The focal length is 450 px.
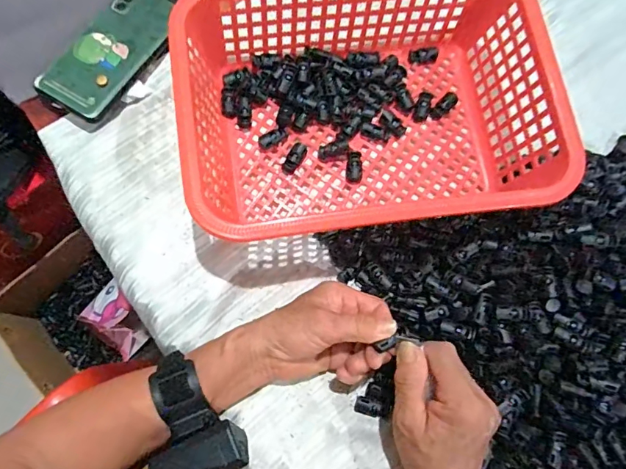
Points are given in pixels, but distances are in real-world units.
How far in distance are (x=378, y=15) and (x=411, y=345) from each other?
0.291 metres

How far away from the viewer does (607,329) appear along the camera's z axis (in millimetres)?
356

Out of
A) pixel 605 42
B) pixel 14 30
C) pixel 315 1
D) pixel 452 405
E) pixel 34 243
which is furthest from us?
pixel 34 243

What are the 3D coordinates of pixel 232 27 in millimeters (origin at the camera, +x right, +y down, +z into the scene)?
(-72, -180, 404)

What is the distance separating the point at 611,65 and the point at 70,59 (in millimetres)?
522

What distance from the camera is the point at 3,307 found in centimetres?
77.9

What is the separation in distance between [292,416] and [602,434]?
231mm

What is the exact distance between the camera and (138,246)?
0.394 metres

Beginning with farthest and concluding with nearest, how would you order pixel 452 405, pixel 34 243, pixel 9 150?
1. pixel 34 243
2. pixel 9 150
3. pixel 452 405

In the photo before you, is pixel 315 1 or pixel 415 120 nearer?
pixel 315 1

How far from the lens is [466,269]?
1.247 feet

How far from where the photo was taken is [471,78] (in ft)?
1.489

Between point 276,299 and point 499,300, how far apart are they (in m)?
0.181

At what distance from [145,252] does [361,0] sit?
0.946ft

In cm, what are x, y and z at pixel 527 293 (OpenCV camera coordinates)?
(16.7, 4.8, 36.9)

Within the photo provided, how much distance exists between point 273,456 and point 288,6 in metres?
0.376

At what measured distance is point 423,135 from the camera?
17.35 inches

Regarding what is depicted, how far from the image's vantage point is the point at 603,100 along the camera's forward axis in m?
0.468

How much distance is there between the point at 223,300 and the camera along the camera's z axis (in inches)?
15.11

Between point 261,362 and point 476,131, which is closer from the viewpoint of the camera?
point 261,362

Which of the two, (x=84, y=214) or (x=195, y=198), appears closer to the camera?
(x=195, y=198)

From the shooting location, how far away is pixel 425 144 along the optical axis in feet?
1.437

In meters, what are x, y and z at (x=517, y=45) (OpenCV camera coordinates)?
(0.170, -0.157, 0.404)
